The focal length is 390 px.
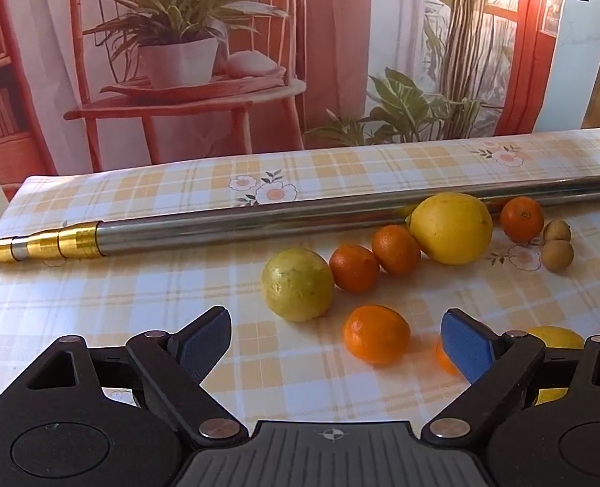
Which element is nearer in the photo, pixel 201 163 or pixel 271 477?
pixel 271 477

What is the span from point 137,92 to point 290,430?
0.711 meters

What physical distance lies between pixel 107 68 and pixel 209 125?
0.743ft

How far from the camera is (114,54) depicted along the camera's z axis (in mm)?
574

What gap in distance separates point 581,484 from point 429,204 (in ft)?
0.815

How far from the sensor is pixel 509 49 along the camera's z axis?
59.4 centimetres

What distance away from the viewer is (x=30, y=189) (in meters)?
0.407

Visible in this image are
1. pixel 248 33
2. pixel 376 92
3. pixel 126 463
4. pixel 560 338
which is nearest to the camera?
pixel 126 463

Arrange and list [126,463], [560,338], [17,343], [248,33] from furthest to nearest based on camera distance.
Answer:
[248,33] → [17,343] → [560,338] → [126,463]

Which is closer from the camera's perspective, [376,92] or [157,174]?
[157,174]

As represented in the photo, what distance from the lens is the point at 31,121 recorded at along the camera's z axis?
625 millimetres

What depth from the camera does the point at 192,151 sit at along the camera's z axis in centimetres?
72.7

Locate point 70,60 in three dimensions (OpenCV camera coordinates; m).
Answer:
(-0.426, -0.319, 0.566)

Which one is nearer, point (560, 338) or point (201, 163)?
point (560, 338)

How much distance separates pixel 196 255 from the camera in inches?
12.13

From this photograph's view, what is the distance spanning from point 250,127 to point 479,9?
47.7cm

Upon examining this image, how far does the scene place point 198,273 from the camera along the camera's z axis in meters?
0.294

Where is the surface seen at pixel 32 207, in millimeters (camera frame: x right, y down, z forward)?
(-309, -36, 372)

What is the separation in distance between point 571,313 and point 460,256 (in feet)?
0.341

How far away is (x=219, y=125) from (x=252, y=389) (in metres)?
0.570

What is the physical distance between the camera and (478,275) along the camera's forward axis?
0.921ft

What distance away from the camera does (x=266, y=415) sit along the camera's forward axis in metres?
0.214

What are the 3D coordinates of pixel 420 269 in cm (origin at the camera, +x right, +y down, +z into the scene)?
(9.1, 2.0, 28.8)
